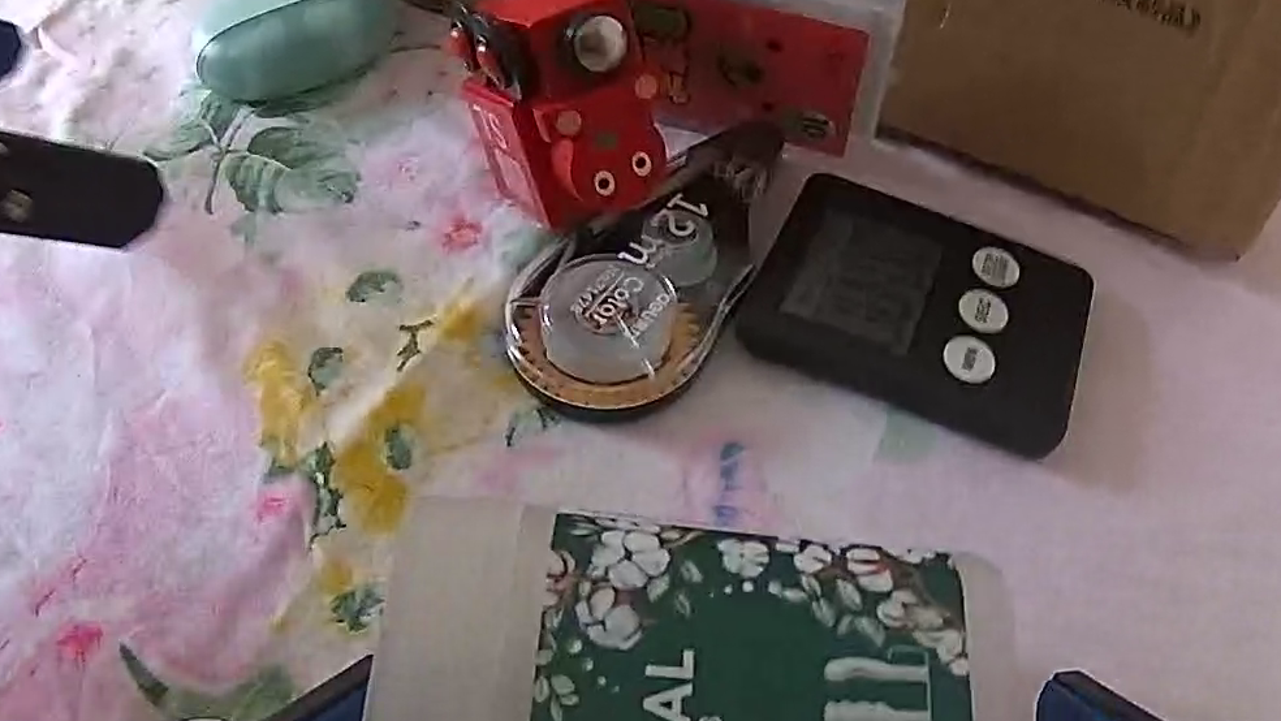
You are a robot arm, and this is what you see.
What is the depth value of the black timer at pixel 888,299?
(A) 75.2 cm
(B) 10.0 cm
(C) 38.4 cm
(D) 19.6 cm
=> D
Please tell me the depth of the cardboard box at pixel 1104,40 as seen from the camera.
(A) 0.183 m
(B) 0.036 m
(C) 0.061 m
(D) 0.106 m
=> A
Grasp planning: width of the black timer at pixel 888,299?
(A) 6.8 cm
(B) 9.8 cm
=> A
